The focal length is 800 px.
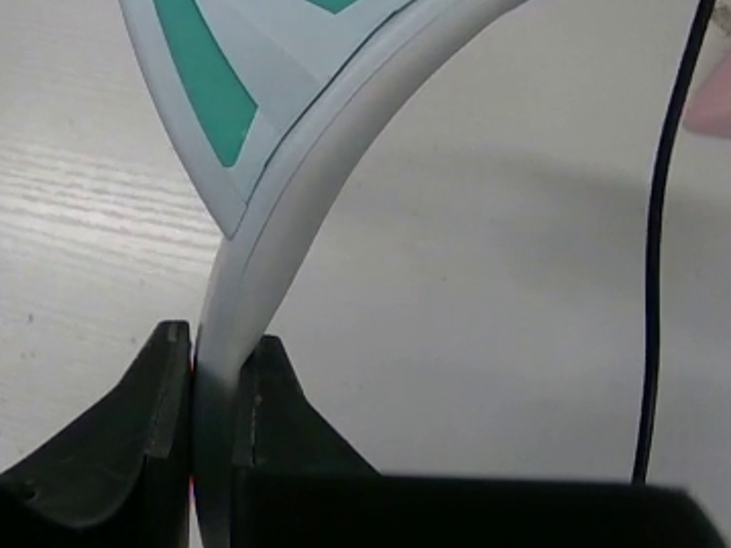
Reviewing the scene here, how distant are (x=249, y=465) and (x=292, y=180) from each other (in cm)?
5.0

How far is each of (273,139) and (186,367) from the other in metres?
0.036

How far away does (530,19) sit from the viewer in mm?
399

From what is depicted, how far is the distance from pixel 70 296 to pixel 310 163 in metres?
0.289

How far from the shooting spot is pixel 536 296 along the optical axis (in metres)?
0.399

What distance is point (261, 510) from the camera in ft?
0.110

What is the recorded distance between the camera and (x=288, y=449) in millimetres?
87

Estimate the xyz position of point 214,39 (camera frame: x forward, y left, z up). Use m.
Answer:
(0.116, 0.022, 0.035)

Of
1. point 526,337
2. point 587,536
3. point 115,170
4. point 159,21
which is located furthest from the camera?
point 526,337

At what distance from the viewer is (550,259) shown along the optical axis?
0.400m

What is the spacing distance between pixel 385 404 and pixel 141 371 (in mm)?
286

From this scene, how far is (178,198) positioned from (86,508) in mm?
326

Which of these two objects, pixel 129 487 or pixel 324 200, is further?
pixel 324 200

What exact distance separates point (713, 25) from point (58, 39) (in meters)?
0.320

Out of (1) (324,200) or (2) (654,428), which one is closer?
(1) (324,200)

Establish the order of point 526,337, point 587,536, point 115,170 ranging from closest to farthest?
1. point 587,536
2. point 115,170
3. point 526,337

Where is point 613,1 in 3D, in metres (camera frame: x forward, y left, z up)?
(0.404, -0.119, 0.133)

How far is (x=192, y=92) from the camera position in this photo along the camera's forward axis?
0.117 m

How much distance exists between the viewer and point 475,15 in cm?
11.6

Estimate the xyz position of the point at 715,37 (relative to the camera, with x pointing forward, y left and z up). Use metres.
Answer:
(0.410, -0.168, 0.115)

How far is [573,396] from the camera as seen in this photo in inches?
15.80

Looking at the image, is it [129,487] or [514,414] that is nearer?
[129,487]

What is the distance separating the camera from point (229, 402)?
0.110 meters
